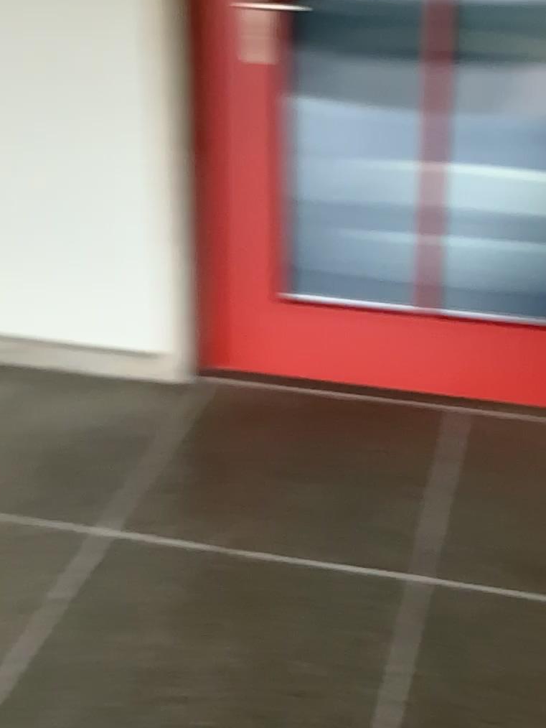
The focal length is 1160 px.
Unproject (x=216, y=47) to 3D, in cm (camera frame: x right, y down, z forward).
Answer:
(-14, -76, 274)

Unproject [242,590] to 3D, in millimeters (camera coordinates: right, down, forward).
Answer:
(-55, 436, 2327)

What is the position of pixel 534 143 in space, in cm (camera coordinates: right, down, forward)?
(84, -70, 363)

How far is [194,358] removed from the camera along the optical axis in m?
3.11

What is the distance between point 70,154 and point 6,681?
1344mm

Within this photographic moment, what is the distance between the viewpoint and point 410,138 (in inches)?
150

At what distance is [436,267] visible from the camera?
3.64 m

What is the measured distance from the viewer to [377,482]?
2657 millimetres

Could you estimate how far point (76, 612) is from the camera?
2.28m

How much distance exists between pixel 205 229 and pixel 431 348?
25.7 inches

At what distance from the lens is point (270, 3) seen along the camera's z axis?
271 cm

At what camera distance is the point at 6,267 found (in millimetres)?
3137

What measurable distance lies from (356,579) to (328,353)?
81 cm

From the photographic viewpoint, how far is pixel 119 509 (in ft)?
8.45

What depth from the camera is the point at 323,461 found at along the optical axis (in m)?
2.74
